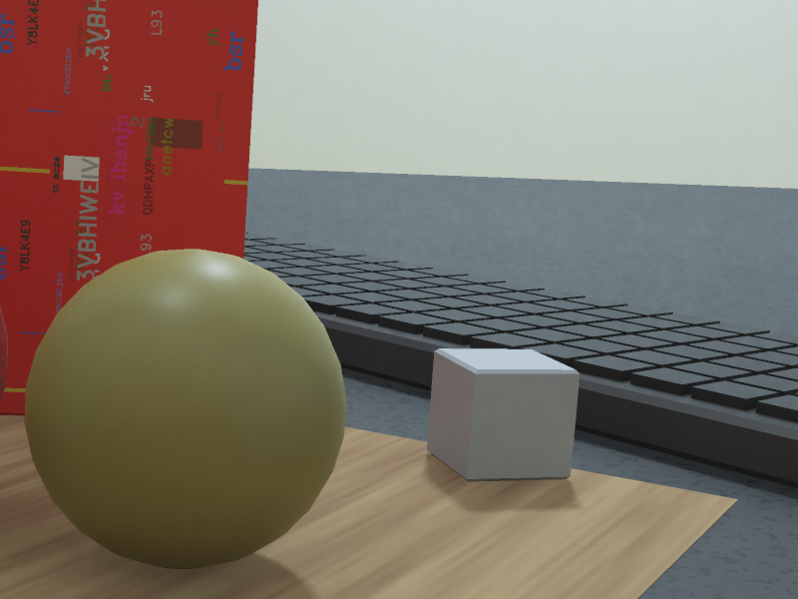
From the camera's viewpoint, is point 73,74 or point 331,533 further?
point 73,74

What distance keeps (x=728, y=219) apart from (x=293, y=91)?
2.340m

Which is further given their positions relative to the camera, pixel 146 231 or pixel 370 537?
pixel 146 231

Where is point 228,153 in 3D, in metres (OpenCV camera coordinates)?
(-0.042, -0.036, 0.366)

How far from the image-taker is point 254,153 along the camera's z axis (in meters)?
3.481

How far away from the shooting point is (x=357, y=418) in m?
0.393

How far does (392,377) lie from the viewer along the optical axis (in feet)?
1.456

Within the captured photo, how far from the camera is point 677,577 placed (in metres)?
0.281

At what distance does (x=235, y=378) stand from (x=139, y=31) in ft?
0.480

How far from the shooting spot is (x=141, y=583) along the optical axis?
0.255 m

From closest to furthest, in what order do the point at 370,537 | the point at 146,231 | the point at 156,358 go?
the point at 156,358 < the point at 370,537 < the point at 146,231

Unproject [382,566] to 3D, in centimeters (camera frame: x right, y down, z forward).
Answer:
(-0.3, 4.9, 27.4)

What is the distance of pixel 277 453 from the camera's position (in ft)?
0.799

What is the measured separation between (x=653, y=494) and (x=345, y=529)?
81 mm

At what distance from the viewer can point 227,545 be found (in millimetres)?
250

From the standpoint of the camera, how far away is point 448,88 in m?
3.332

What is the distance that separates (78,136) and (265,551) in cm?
13.1
